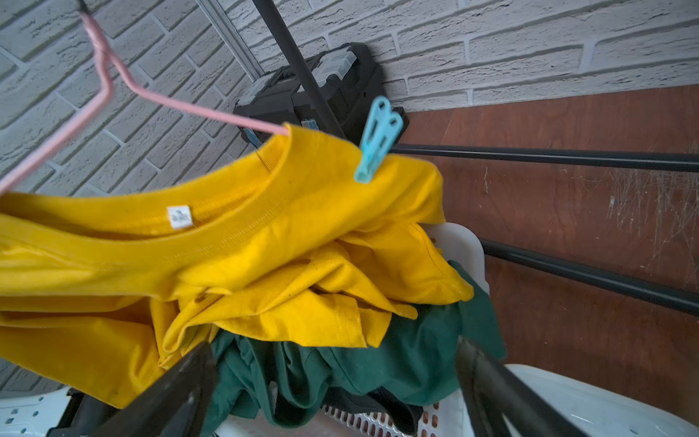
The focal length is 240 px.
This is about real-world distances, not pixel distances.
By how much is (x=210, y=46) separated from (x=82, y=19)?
26.9cm

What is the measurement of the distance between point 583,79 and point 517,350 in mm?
432

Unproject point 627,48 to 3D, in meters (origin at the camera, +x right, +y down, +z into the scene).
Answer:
(0.427, -0.226, 0.359)

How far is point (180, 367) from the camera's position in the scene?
72 mm

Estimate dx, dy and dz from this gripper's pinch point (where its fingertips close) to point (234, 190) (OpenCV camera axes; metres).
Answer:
(-0.074, -0.067, 0.081)

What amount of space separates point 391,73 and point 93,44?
66.2cm

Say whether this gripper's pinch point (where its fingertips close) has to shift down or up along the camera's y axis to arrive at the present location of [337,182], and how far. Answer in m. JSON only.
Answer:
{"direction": "up", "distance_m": 0.073}

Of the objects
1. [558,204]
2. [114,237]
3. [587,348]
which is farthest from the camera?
[558,204]

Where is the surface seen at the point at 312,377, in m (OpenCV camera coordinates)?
(-0.023, 0.139, 0.225)

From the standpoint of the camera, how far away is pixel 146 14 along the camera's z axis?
0.592 m

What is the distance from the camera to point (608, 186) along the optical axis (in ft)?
1.044

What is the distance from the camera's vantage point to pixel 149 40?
0.603m

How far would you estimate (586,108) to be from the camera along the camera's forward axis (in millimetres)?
388

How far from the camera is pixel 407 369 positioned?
0.216 meters

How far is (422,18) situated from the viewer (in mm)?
458

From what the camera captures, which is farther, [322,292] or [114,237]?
[322,292]

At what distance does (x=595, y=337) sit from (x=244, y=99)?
81.2 centimetres

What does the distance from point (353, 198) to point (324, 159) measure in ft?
0.125

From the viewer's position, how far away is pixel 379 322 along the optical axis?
0.715ft

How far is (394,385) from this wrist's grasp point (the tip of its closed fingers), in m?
0.166

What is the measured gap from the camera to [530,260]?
11.29 inches

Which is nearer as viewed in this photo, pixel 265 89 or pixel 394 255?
pixel 394 255

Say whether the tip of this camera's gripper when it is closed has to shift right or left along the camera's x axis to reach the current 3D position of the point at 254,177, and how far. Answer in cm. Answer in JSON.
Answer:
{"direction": "left", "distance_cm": 6.0}

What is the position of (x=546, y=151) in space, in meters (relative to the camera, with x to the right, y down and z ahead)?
(0.300, -0.084, 0.351)

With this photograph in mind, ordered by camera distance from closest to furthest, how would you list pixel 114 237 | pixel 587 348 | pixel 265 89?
pixel 114 237 → pixel 587 348 → pixel 265 89

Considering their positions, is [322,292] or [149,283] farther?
[322,292]

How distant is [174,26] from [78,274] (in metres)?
0.730
